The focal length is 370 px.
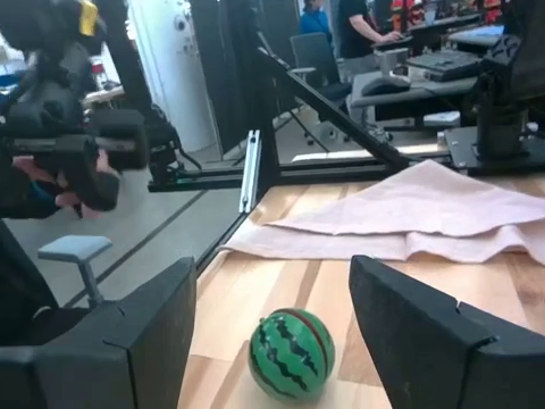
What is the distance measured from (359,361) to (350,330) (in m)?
0.035

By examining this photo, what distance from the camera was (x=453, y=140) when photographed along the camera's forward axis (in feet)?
2.129

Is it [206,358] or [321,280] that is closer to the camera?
[206,358]

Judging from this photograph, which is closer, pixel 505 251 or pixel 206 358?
pixel 206 358

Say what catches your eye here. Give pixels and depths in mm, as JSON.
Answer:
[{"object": "green striped ball", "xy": [291, 353], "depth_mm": 245}]

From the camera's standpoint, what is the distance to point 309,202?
1.939 feet

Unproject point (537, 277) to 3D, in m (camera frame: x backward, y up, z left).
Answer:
(-0.351, -0.066, -0.236)

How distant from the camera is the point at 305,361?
0.245 meters

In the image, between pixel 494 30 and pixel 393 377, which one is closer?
pixel 393 377

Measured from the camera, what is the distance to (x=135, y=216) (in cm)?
302.9

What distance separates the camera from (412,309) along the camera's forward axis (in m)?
0.076

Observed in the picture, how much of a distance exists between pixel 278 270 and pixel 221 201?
0.879ft

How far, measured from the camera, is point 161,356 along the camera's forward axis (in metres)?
0.071

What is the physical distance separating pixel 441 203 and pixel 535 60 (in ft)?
0.699

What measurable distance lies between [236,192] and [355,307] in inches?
23.35

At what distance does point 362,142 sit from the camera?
606 millimetres

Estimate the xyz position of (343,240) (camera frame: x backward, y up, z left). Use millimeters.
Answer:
(-460, -44, -85)

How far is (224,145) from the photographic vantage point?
12.715ft
